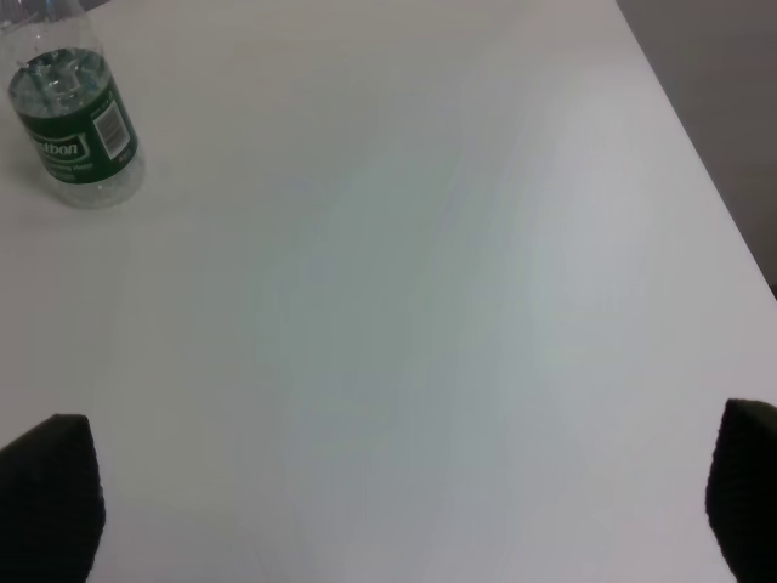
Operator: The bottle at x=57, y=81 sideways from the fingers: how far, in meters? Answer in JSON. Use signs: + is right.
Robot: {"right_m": -0.179}
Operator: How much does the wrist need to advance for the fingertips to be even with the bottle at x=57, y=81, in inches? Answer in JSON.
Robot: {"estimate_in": 12.2}
